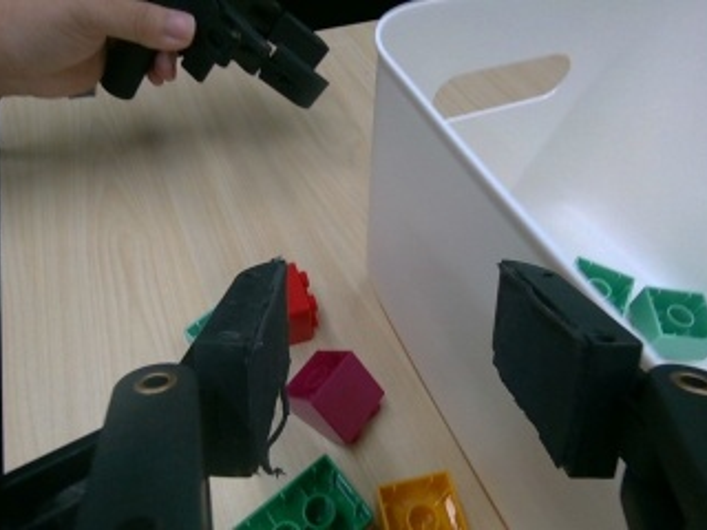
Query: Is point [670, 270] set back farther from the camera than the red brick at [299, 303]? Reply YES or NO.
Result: YES
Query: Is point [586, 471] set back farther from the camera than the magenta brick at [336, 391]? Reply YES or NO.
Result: NO
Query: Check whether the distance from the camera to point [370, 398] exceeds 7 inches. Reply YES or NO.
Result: YES
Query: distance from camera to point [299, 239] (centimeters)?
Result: Its depth is about 30.6 centimeters.
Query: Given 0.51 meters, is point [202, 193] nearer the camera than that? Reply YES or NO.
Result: YES
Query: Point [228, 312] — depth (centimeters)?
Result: 7.8 centimeters.
